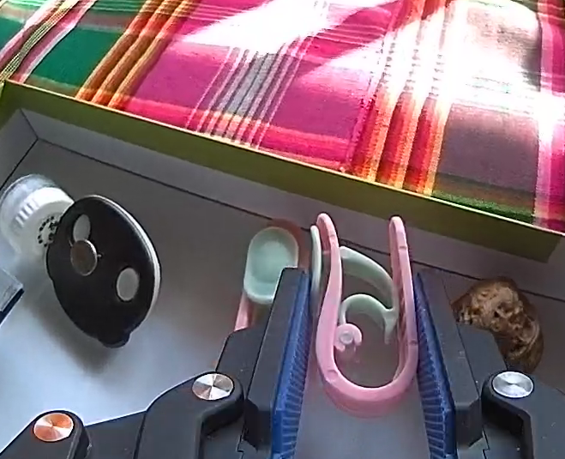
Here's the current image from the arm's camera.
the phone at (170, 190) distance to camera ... No phone visible
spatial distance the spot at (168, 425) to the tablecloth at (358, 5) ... 21.2 cm
